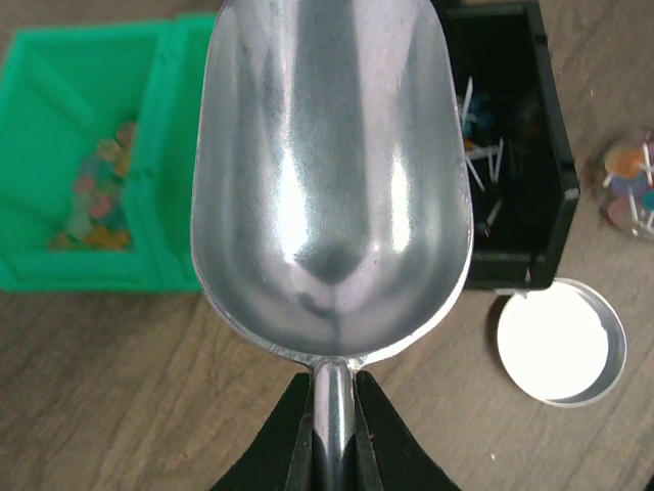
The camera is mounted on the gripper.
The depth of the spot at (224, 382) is 0.31 metres.
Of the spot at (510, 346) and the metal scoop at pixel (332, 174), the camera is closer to the metal scoop at pixel (332, 174).
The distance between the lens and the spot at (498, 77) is 0.29 metres.
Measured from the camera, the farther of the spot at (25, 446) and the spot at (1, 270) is the spot at (25, 446).
